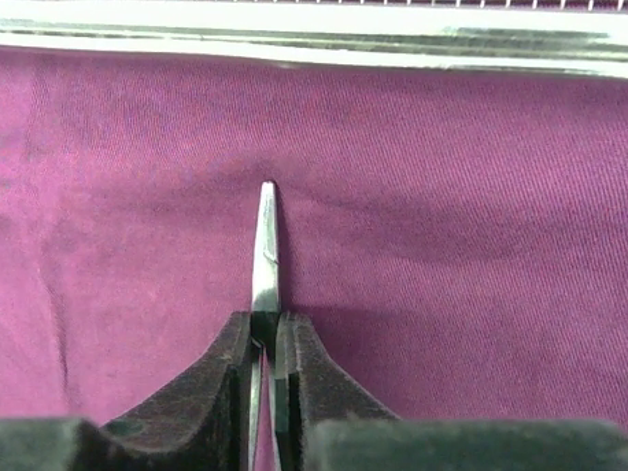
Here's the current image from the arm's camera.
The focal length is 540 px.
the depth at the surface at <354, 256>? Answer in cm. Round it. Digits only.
14
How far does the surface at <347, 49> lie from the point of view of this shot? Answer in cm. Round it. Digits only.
12
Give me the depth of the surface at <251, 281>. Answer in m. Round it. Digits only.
0.15
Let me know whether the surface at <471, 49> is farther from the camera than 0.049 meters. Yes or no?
Yes.
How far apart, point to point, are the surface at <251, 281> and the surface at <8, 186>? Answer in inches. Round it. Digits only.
3
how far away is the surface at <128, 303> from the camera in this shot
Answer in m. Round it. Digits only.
0.16
